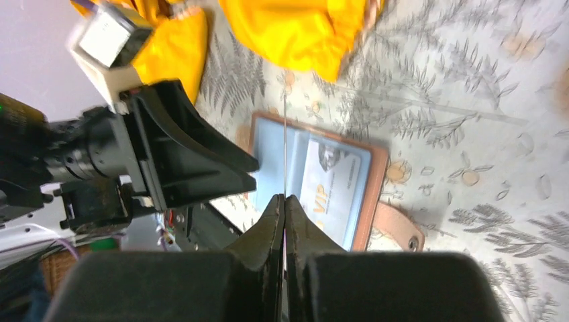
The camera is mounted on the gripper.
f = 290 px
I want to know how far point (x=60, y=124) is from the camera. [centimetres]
Approx. 24.8 centimetres.
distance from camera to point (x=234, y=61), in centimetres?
Approx. 33.4 centimetres.
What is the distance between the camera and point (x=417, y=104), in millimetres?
Approx. 195 millimetres.
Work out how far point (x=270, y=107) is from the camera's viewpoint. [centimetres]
Approx. 29.9 centimetres.
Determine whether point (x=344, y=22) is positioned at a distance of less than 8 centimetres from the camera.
Nope.
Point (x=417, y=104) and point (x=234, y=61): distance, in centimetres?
Approx. 21.8 centimetres.
